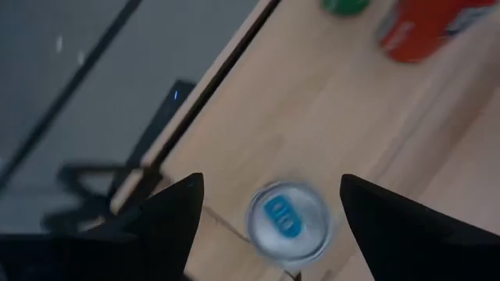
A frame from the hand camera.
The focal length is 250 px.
Prompt: Left/right offset of the red can near (423,23) with respect to the end effector?
A: 13.4 cm right
B: 13.4 cm left
Response: A

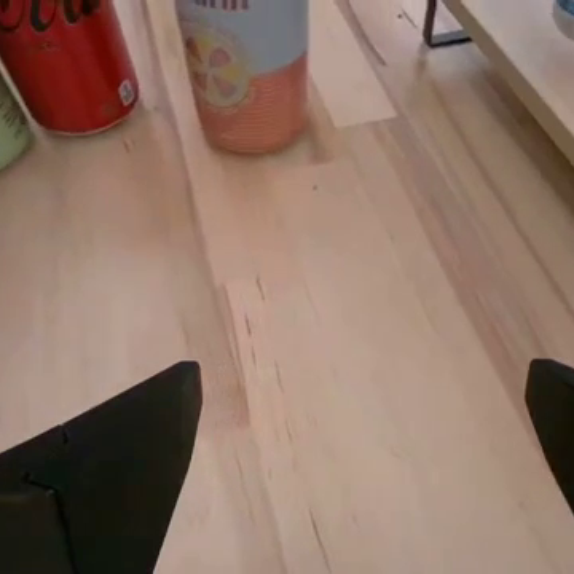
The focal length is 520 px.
Prompt: Left/right offset of the orange Spindrift can near (246,34) with respect to the end effector?
A: 4.6 cm left
B: 4.6 cm right
Response: A

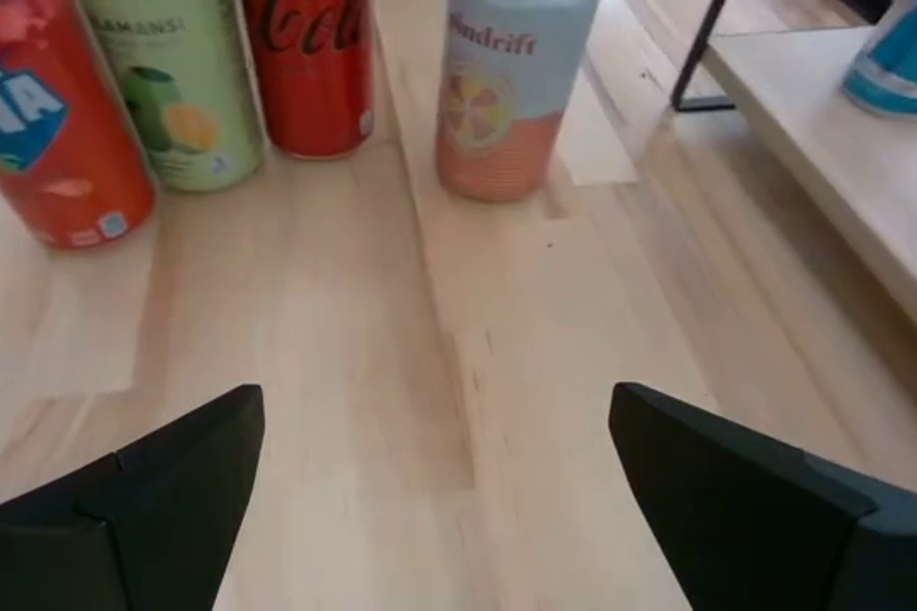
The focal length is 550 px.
Prompt: Left/right offset of the red Fanta can near (0,58) with respect to the end effector?
A: 15.2 cm left
B: 15.2 cm right
Response: A

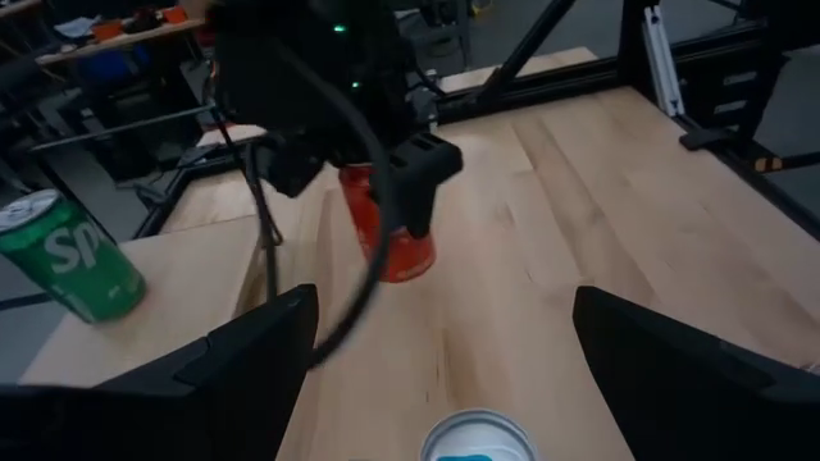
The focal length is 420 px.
Prompt: Left/right offset of the green can near (72,261) with respect to the end effector?
A: 30.3 cm right
B: 30.3 cm left
Response: B

